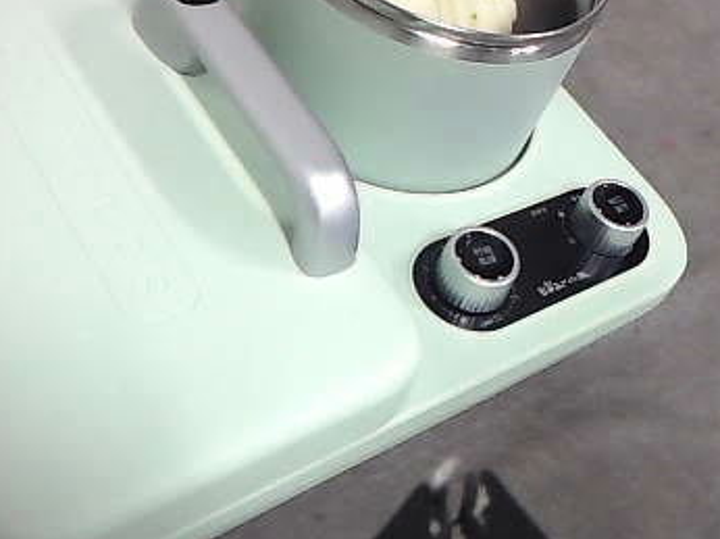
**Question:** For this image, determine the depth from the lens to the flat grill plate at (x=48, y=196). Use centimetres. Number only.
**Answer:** 34.5

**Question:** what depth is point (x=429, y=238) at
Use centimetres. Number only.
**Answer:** 41.9

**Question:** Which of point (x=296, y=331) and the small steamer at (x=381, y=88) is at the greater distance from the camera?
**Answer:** small steamer at (x=381, y=88)

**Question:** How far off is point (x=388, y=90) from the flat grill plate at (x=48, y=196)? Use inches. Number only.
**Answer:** 5.3

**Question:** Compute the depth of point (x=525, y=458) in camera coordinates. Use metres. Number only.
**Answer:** 0.427

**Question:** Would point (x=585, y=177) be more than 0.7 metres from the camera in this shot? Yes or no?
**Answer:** No

